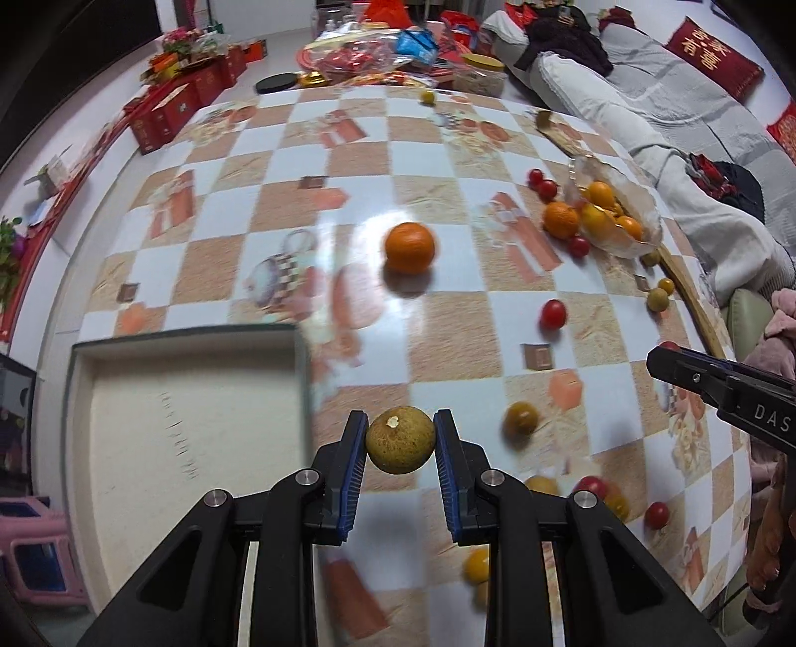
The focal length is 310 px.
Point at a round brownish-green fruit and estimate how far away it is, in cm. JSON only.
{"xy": [401, 447], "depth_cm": 9.7}
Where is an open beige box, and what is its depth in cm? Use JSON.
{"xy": [189, 423], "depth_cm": 16.0}
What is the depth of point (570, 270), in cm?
23.6
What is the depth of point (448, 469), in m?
0.079
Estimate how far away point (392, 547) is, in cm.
15.1
